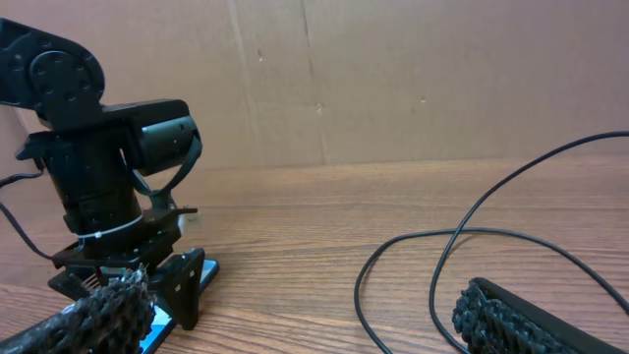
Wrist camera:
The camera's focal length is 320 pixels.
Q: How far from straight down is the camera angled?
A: 65 deg.
